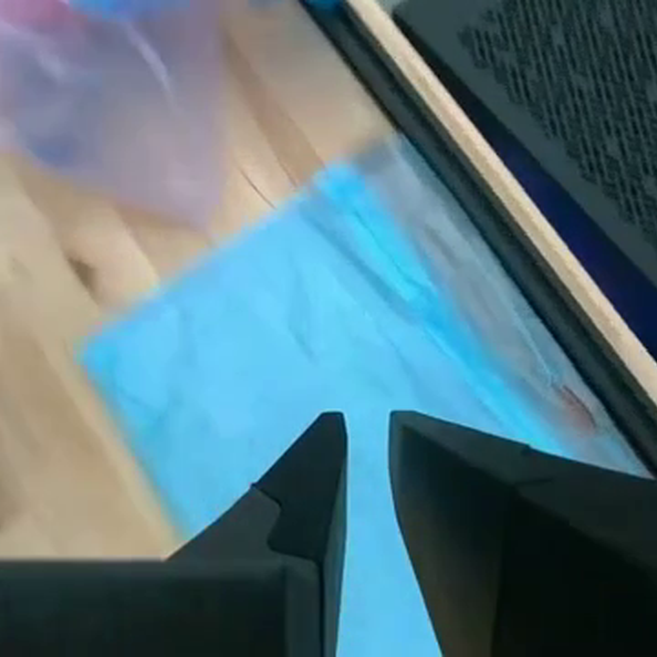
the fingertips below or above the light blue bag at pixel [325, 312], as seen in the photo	Below.
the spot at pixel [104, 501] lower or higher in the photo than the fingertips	Lower.
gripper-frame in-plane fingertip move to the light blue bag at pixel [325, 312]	Left 0.1 cm; down 6.4 cm.
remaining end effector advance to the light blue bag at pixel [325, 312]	25.9 cm.
